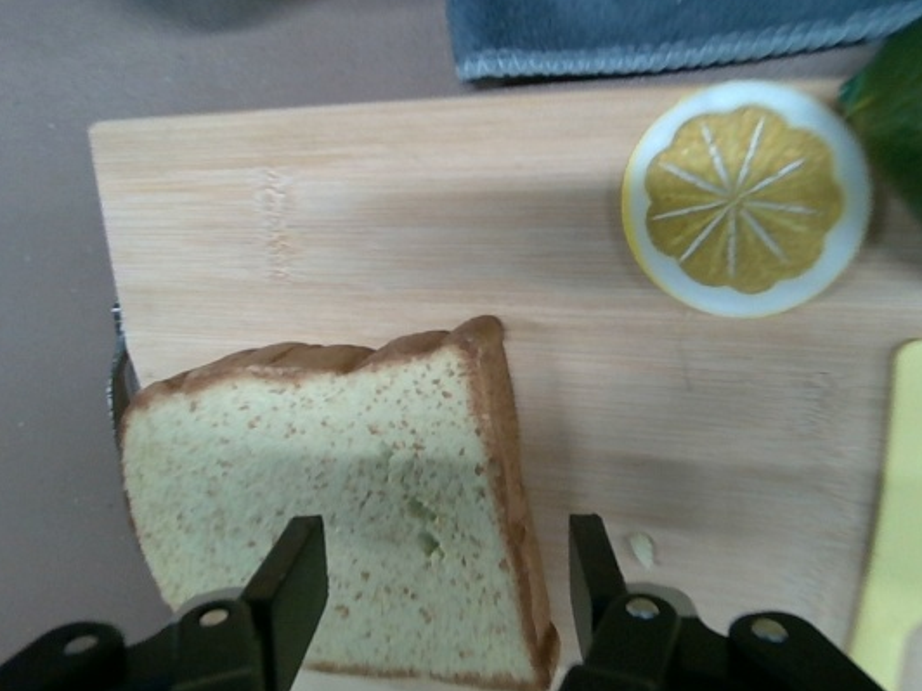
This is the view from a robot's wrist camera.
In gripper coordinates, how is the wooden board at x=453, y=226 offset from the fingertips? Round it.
right: 0.00 meters, up: 0.08 meters, forward: 0.04 meters
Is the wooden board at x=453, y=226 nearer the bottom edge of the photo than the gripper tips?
no
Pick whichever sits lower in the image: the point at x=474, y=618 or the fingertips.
the point at x=474, y=618
